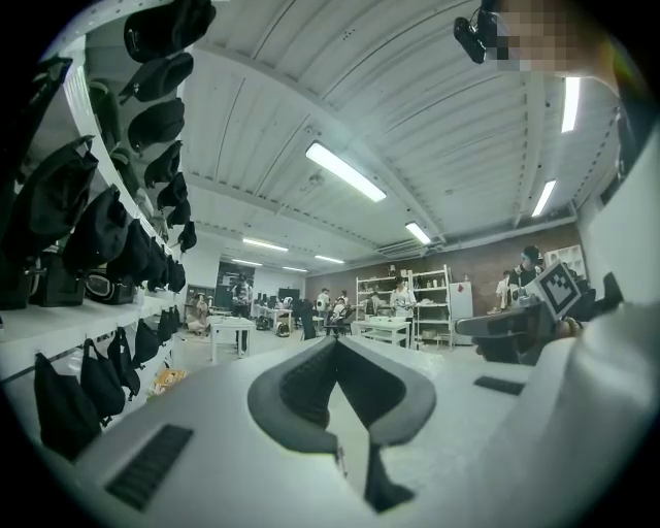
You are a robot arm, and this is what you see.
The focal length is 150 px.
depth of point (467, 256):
333 cm.
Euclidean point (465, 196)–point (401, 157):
155 cm.
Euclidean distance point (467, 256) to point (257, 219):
535 cm.
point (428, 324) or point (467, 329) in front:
Point (467, 329).
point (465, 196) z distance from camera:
211 cm.
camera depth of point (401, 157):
165 cm.
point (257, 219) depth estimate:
330 cm.
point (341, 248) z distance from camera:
505 cm.
